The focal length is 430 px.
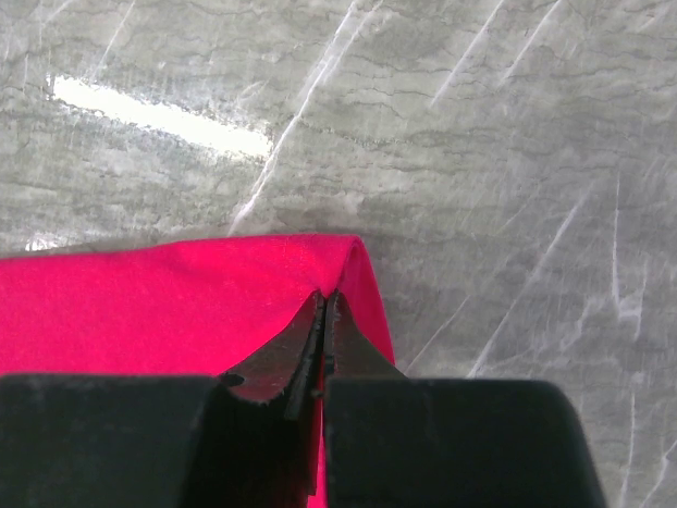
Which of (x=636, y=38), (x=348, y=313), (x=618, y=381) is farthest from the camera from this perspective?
(x=618, y=381)

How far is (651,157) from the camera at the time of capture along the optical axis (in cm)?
15.8

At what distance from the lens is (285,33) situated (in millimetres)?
157

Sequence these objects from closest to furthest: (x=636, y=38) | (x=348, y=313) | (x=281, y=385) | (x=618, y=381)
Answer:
(x=281, y=385) → (x=348, y=313) → (x=636, y=38) → (x=618, y=381)

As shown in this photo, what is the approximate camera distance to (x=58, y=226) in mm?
179

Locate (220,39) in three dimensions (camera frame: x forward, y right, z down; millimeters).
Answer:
(159, -44, -81)

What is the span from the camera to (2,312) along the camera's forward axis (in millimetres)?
185

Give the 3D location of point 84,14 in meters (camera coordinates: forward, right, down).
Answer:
(0.161, -0.096, -0.091)

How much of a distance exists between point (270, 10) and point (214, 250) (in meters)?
0.092

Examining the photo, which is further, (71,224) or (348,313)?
(71,224)

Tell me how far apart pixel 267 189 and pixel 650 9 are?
6.01 inches

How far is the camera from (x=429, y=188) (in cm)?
16.6

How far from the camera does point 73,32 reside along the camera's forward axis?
0.532 ft

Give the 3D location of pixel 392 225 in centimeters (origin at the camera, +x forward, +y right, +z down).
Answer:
(17.0, 2.1, -1.1)

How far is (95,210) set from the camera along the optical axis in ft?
0.580

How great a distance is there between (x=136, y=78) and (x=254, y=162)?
0.182ft

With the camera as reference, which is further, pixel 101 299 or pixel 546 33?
pixel 101 299

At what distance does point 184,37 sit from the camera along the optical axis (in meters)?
0.160

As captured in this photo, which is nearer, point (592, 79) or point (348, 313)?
point (348, 313)

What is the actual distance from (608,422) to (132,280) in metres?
0.210

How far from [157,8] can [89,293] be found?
116 mm

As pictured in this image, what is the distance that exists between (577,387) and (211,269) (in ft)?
0.523

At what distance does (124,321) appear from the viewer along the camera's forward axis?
7.09 inches
